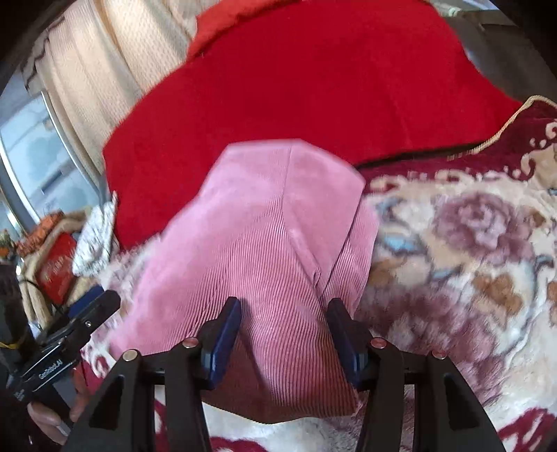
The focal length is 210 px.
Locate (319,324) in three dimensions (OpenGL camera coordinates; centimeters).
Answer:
(2.0, -4.2, -10.6)

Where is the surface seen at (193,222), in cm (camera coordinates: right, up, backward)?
(-8.1, 2.1, -18.4)

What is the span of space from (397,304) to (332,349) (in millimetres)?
83

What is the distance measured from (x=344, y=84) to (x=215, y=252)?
40.3cm

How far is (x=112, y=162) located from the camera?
2.166 ft

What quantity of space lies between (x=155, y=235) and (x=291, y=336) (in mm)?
608

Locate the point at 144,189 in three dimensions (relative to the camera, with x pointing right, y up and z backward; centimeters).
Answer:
(-45.7, 18.3, -58.4)

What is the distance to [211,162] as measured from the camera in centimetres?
46.9

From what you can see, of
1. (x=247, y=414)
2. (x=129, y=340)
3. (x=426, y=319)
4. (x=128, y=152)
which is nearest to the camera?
(x=247, y=414)

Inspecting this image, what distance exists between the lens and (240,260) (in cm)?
13.7

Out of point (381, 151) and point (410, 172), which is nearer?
point (410, 172)

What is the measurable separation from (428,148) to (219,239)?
0.378 meters

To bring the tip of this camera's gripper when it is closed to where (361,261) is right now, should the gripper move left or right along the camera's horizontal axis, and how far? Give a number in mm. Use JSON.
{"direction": "right", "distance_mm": 58}

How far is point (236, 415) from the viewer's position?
0.408ft

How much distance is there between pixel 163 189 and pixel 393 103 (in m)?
0.620

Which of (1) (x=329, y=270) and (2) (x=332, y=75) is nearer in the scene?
(1) (x=329, y=270)

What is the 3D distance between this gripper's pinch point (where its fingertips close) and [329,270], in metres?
0.040

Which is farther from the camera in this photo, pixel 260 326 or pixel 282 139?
pixel 282 139

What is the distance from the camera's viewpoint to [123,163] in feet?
2.053

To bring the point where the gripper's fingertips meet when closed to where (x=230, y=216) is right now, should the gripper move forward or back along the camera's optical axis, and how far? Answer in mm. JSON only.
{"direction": "forward", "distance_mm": 43}

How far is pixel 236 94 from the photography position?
413 mm

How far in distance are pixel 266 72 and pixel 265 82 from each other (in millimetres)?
29

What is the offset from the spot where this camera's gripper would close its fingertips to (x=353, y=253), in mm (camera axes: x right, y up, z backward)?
(52, 30, -26)

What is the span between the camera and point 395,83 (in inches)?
11.05

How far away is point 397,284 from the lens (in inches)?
6.23

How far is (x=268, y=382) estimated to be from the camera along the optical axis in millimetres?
88

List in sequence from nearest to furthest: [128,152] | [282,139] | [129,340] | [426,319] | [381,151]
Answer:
1. [129,340]
2. [426,319]
3. [381,151]
4. [282,139]
5. [128,152]
